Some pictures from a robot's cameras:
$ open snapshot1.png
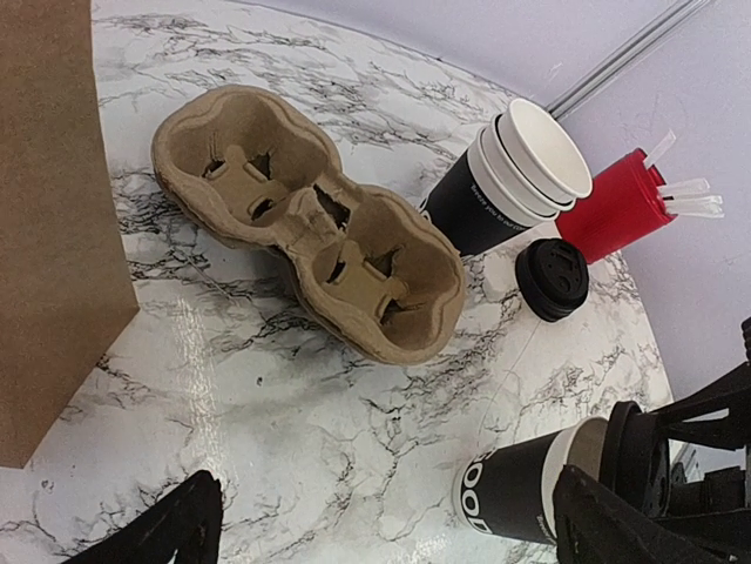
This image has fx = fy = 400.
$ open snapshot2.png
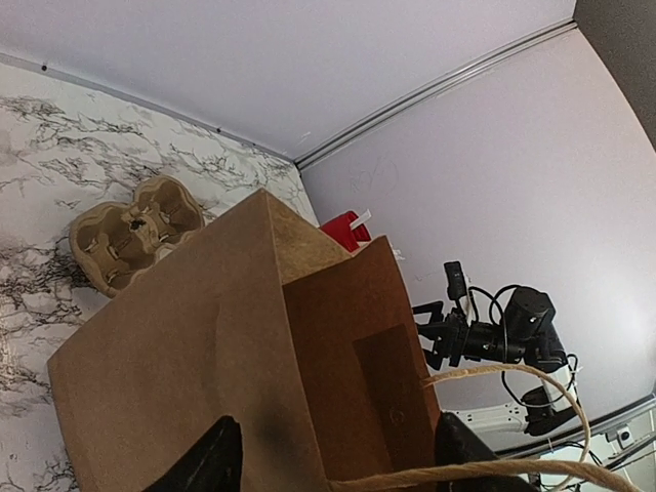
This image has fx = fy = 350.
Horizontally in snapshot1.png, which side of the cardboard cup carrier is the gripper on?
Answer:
Right
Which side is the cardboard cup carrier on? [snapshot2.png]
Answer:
Left
